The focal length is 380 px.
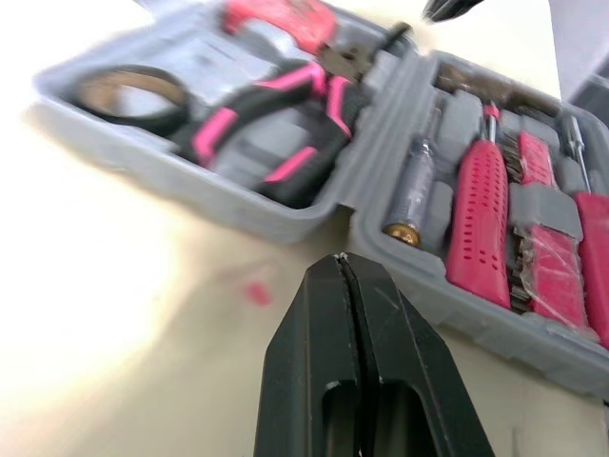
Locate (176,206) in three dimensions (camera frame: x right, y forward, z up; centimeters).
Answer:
(-4.4, 12.4, 0.8)

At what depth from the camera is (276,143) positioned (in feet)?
0.50

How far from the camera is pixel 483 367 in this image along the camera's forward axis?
0.369ft

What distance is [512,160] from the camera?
18.0 centimetres

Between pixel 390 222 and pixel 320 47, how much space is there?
12.7cm

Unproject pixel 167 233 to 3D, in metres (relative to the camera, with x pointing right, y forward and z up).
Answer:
(-0.044, 0.117, -0.001)

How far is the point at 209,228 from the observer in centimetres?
12.2

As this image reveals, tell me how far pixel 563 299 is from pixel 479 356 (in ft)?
0.12

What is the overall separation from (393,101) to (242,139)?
0.07m

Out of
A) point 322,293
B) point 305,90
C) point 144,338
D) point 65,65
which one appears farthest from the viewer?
point 305,90

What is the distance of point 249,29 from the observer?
0.20 metres

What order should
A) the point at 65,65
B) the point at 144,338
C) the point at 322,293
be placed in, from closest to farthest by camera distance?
1. the point at 322,293
2. the point at 144,338
3. the point at 65,65

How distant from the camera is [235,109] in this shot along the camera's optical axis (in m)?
0.15

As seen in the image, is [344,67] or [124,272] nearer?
[124,272]

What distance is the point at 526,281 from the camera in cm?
12.5

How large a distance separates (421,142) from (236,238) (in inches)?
3.57

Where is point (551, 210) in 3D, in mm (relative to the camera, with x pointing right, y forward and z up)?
(98, 150, 8)

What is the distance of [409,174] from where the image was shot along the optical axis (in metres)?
0.15

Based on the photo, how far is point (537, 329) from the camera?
0.11 m

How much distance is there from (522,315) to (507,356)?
0.045 ft

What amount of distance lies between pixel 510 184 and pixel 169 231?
0.474 ft
